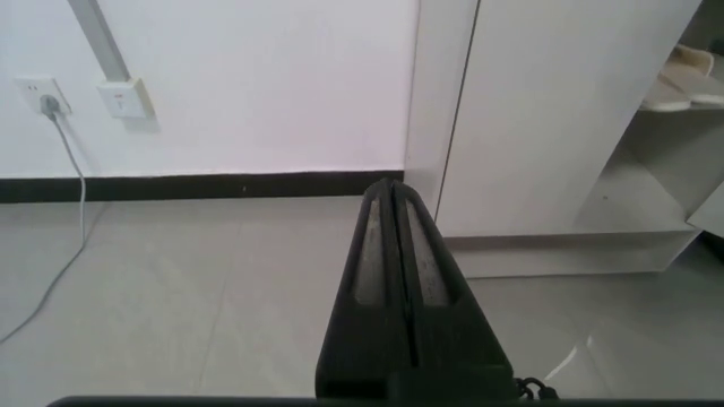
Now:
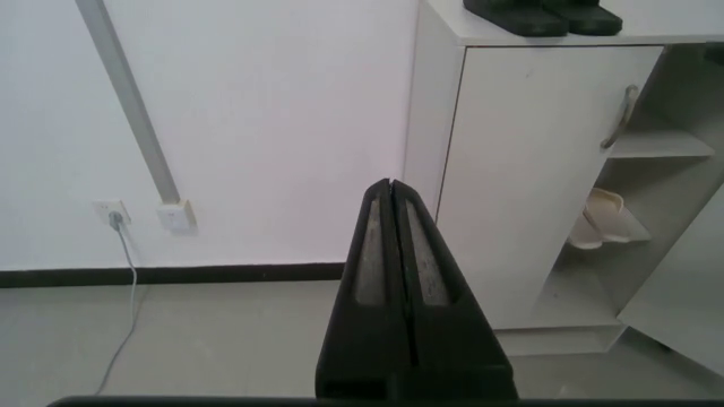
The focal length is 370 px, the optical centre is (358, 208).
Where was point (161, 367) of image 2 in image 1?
[111, 290]
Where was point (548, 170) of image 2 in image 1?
out of view
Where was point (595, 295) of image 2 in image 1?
[655, 198]
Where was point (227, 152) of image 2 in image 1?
[185, 0]
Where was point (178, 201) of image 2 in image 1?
[127, 79]
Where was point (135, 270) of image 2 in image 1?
[84, 181]
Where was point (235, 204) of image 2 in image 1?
[201, 84]
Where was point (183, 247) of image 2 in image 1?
[141, 149]
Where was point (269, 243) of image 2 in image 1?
[247, 145]
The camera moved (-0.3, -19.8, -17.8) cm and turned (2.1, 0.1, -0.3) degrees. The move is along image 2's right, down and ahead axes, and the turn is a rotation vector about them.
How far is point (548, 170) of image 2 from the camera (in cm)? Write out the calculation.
Same point in image 1: out of view, so can't triangulate
Depth by eye ~ 53.1 cm
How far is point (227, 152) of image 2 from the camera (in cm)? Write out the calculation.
Same point in image 1: (185, 0)
Lens distortion: small
Without the rotation = (185, 0) rotated by (-2.1, -0.1, 0.3) degrees = (189, 16)
Shift in y = 16 - 152 = -136 px
Pixels from centre = 16 - 208 = -192 px
Depth = (focal length * move down - pixels from centre * move ahead) / shift = (370 * (-19.8) - (-192) * (-17.8)) / (-136) = (-7326 - 3417.6) / (-136) = -10743.6 / (-136) = 79.0 cm
